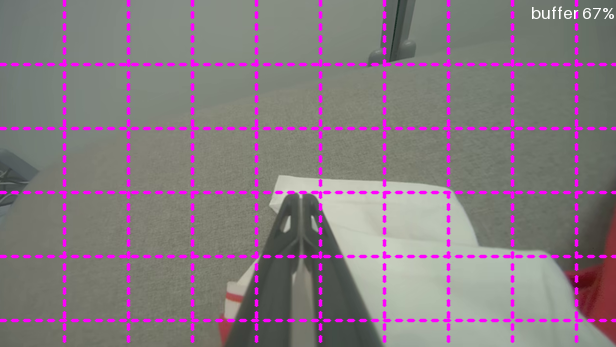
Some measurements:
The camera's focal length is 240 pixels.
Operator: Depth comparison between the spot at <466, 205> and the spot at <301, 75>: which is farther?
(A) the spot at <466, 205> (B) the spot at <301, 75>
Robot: (B) the spot at <301, 75>
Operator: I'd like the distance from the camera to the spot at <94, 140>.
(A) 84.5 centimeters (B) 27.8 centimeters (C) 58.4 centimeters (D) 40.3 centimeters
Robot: (C) 58.4 centimeters
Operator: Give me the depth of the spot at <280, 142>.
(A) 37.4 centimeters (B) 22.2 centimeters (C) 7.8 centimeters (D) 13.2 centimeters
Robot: (B) 22.2 centimeters
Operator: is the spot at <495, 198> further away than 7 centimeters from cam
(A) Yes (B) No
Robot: (A) Yes
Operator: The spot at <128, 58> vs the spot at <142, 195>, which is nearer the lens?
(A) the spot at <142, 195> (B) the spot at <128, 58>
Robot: (A) the spot at <142, 195>
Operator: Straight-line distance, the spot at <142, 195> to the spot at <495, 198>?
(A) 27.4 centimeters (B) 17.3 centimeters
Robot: (A) 27.4 centimeters
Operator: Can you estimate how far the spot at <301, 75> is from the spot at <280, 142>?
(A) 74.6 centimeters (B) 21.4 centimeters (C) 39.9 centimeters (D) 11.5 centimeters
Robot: (C) 39.9 centimeters
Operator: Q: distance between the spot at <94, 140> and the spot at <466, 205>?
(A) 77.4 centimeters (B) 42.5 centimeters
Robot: (A) 77.4 centimeters
